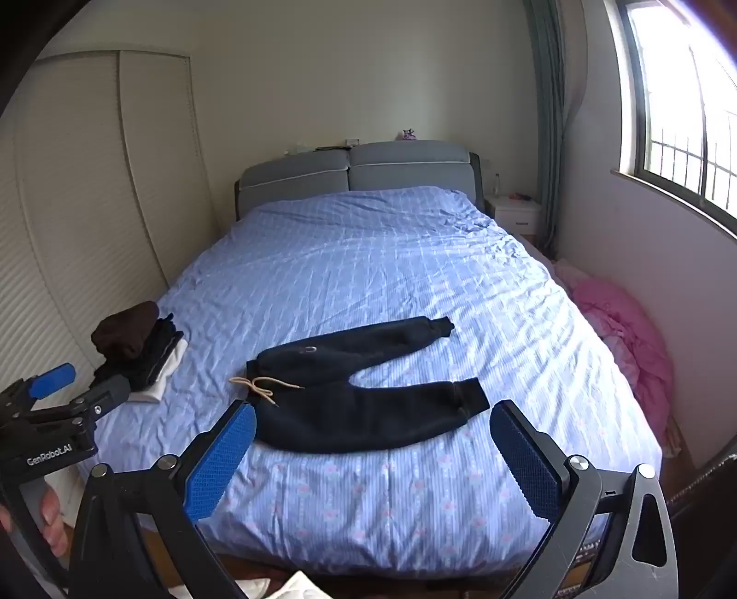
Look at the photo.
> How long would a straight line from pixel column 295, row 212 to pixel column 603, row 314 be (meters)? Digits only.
1.888
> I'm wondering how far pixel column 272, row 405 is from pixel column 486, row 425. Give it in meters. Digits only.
0.445
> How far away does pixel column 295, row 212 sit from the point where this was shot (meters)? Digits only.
1.668
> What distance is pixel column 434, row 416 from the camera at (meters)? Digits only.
0.523
